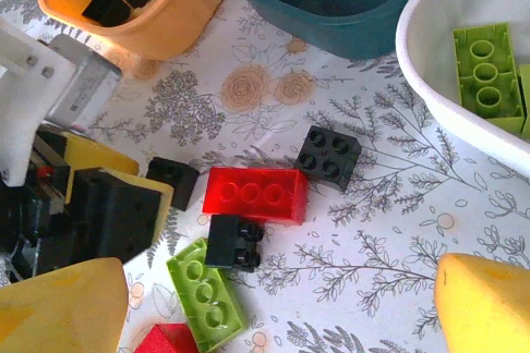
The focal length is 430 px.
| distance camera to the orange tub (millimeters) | 331 |
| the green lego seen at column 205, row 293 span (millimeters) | 64 |
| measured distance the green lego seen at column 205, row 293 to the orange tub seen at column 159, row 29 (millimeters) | 196 |
